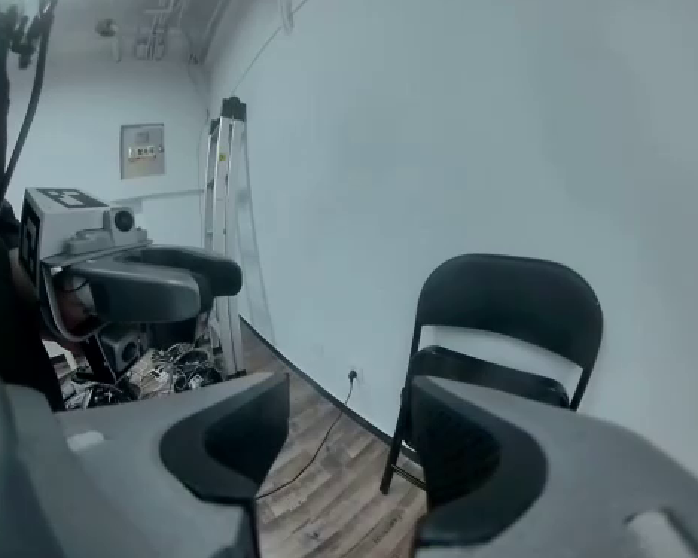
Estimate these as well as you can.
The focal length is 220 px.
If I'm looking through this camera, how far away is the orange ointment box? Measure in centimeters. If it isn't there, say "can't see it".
can't see it

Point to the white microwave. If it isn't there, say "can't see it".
can't see it

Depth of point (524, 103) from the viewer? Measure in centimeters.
~33.3 cm

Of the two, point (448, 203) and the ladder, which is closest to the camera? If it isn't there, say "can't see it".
point (448, 203)

